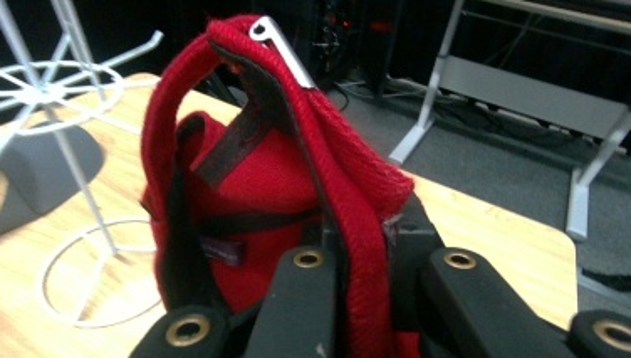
What is the depth value of the red fabric seen at (341, 194), in metres?
0.08 m

What is the depth value of point (393, 158), in metres?
1.58 m

What is the depth value of point (531, 69), in metres?
1.82 m

What is the depth value of point (527, 44), in metres?
1.74 m

What is the depth value of point (386, 113), in metres?
1.95 m

What is the depth value of point (386, 44), in metres?
1.64 m

depth from camera for point (74, 215)
Report lengths in metres.
0.44 m

From the camera, how far is point (464, 167), in metres?
1.63 m

